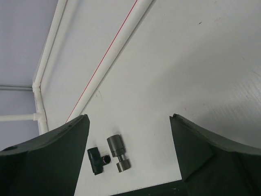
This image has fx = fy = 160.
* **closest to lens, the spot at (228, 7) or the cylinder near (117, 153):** The spot at (228, 7)
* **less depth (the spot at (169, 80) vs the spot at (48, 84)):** The spot at (169, 80)
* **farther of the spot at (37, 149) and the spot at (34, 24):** The spot at (34, 24)
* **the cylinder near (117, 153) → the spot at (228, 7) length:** 29 centimetres
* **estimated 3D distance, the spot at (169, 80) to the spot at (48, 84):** 61 centimetres
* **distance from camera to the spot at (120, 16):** 34 centimetres
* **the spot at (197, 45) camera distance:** 22 centimetres
